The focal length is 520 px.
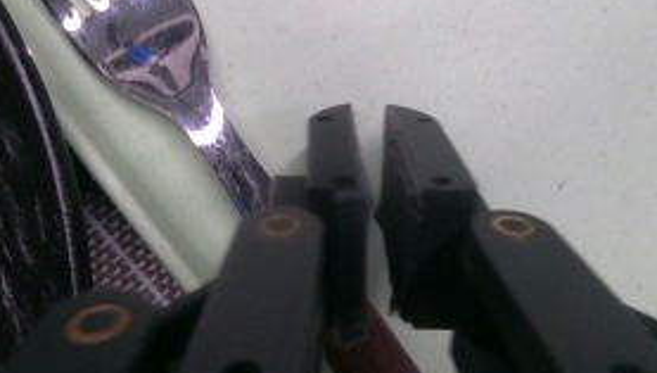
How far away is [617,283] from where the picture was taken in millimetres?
122

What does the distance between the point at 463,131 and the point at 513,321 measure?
60mm

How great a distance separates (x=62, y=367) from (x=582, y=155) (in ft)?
0.377

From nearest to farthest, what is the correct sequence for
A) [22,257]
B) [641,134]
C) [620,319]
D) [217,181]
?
[620,319], [22,257], [217,181], [641,134]

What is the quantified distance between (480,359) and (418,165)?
3.2 cm

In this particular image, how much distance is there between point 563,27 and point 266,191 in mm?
81

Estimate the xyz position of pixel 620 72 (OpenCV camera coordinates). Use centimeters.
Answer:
(7.2, -2.8, 12.6)

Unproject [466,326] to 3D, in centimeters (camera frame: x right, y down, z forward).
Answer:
(2.2, 2.3, 8.2)

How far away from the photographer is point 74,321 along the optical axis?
6.1 cm

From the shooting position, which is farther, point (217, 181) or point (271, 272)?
point (217, 181)

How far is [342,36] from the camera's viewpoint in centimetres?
11.2

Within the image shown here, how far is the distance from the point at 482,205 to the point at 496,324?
0.021 m

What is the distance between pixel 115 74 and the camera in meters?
0.102

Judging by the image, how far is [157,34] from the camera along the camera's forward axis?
0.104 m

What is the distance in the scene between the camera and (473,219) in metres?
0.081

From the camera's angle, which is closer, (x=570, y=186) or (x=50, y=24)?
(x=50, y=24)

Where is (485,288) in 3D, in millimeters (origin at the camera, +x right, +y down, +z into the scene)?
(22, 14, 72)

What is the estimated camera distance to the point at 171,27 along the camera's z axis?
4.14 inches

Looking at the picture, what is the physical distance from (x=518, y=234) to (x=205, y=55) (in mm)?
70

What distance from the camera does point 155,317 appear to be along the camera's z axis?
6.3cm

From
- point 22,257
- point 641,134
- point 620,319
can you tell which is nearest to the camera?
point 620,319

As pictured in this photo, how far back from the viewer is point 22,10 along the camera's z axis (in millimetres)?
99

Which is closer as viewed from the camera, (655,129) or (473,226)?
(473,226)
